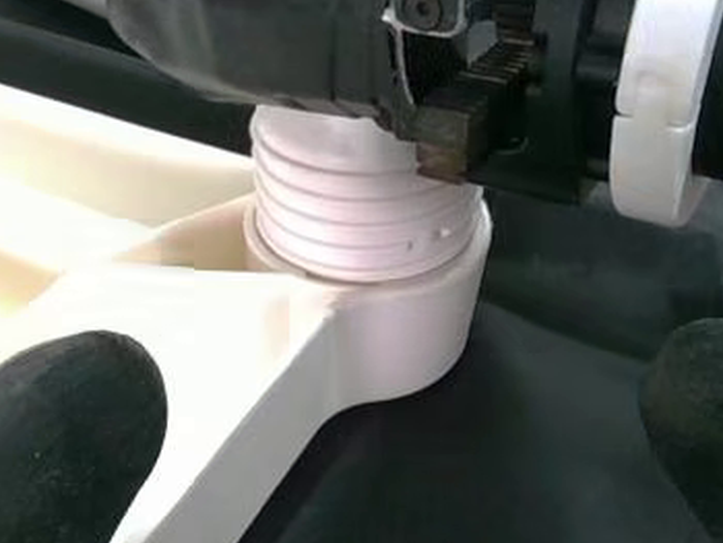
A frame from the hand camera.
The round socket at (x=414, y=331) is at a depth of 7.1 inches.
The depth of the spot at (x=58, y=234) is 7.8 inches.
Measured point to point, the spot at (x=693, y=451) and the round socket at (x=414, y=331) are 3.7 inches apart.
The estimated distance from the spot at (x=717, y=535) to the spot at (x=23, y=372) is 2.8 inches.
